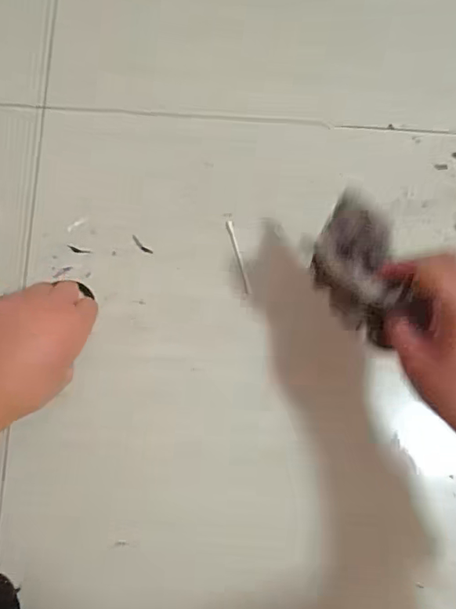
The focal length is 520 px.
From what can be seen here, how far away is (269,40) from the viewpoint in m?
0.641

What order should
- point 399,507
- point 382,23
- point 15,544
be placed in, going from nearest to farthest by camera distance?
point 15,544, point 399,507, point 382,23

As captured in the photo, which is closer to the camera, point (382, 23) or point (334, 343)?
point (334, 343)

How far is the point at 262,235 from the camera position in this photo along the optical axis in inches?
19.83

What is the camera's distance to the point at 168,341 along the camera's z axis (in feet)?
1.631

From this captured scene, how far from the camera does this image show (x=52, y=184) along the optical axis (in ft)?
1.658

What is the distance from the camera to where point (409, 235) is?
0.503 meters

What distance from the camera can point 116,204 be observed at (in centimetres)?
50.5

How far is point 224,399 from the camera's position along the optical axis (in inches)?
19.96

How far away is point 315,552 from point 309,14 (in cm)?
58.1

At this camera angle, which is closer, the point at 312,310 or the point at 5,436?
the point at 5,436

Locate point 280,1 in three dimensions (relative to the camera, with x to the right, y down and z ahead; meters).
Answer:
(0.059, -0.349, 0.625)

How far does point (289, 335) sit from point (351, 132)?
20.6 cm

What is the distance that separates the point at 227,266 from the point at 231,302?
0.115 ft

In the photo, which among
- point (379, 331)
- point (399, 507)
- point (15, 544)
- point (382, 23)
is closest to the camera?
point (379, 331)

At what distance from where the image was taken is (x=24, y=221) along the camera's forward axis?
19.48 inches

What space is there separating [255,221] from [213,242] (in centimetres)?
4.5

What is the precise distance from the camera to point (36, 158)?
0.512 metres

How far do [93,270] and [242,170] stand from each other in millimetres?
173

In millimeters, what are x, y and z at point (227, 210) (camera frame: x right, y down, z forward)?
(-1, -90, 508)

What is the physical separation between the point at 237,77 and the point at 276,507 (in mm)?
503

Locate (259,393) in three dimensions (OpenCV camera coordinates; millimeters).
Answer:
(30, 86, 505)

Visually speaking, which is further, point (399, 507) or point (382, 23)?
point (382, 23)
